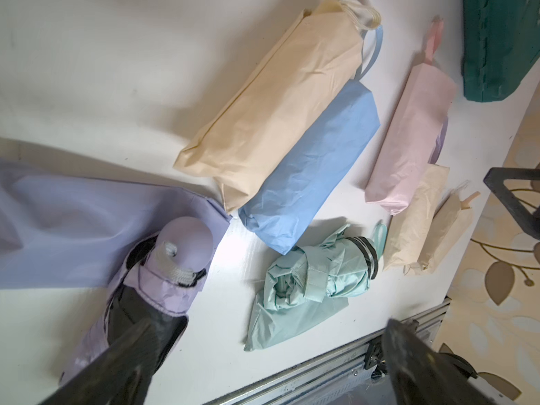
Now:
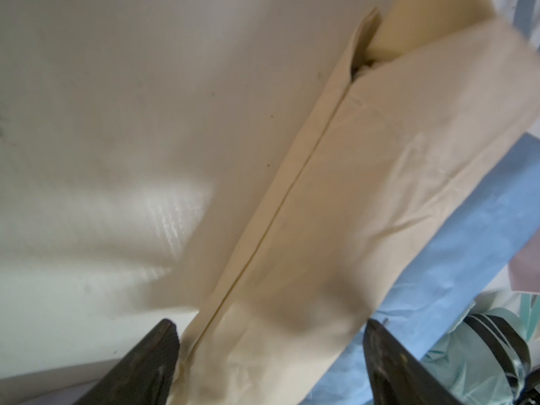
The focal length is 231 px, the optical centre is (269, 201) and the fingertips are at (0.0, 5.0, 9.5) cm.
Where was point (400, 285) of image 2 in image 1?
[315, 144]
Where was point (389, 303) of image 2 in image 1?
[310, 153]
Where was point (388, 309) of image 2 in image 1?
[308, 154]
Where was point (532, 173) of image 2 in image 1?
[363, 99]
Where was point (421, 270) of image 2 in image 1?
[322, 134]
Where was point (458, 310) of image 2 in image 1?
[339, 168]
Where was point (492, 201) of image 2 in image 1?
[350, 107]
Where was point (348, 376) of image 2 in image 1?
[285, 192]
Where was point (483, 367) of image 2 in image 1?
[353, 252]
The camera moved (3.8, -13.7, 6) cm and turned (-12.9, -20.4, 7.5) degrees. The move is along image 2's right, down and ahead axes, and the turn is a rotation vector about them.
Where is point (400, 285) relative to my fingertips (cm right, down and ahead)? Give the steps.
In image 1: (315, 144)
Lens distortion: small
Corrected for the turn = (315, 144) rotated by (12.9, 20.4, -7.5) degrees = (407, 56)
Parallax in y = 56 - 285 = -229 px
Pixels from centre = 56 - 201 = -145 px
Depth = (focal length · move down - pixels from centre · move ahead) / parallax = (231 · (-13.7) - (-145) · 6) / (-229) = (-3164.7 - (-870)) / (-229) = -2294.7 / (-229) = 10.0 cm
Right of the camera ≈ 5.7 cm
Down from the camera ≈ 3.4 cm
From the fingertips = (right, down, depth) - fingertips = (5.7, 3.4, 10.0) - (0.0, 5.0, 9.5) = (5.7, -1.6, 0.5) cm
Between the fingers? no
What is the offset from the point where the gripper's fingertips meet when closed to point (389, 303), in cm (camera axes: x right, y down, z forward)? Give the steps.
In image 1: (310, 153)
Lens distortion: small
Corrected for the turn = (310, 153) rotated by (12.9, 20.4, -7.5) degrees = (401, 70)
Parallax in y = 70 - 303 = -233 px
Pixels from centre = 70 - 201 = -131 px
Depth = (focal length · move down - pixels from centre · move ahead) / parallax = (231 · (-13.7) - (-131) · 6) / (-233) = (-3164.7 - (-786)) / (-233) = -2378.7 / (-233) = 10.2 cm
Right of the camera ≈ 5.3 cm
Down from the camera ≈ 4.2 cm
From the fingertips = (right, down, depth) - fingertips = (5.3, 4.2, 10.2) - (0.0, 5.0, 9.5) = (5.3, -0.8, 0.7) cm
Between the fingers? no
